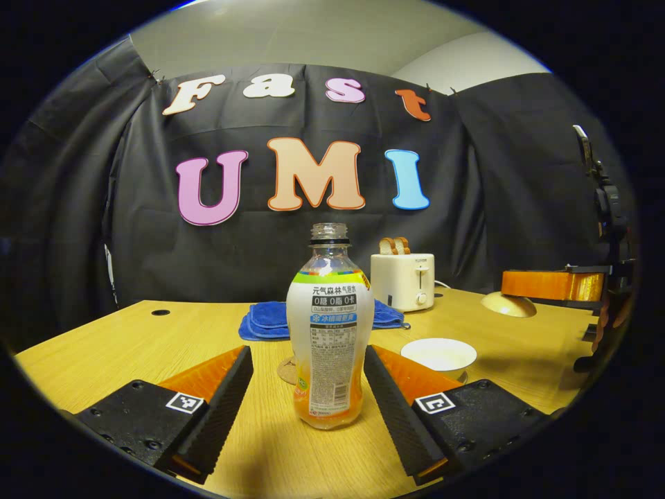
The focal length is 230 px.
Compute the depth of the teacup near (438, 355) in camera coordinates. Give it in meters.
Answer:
0.192 meters
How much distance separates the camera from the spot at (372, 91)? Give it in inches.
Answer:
35.9 inches
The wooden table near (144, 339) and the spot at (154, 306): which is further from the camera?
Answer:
The spot at (154, 306)
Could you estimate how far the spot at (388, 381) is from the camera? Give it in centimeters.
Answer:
9.4 centimeters
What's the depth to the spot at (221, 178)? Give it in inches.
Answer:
27.3 inches
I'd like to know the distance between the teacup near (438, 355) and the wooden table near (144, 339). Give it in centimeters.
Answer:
47.5 centimeters
